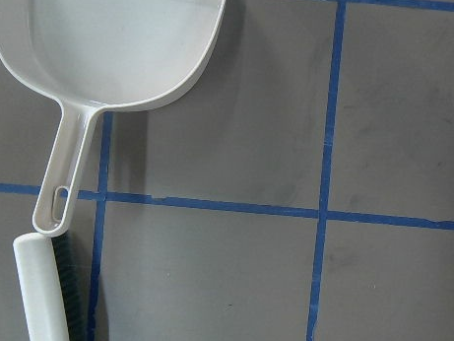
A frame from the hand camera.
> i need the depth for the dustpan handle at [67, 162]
Roughly 45.4 cm.
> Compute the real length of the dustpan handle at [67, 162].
Roughly 12.9 cm.
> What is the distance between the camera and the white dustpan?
Roughly 49.7 cm.
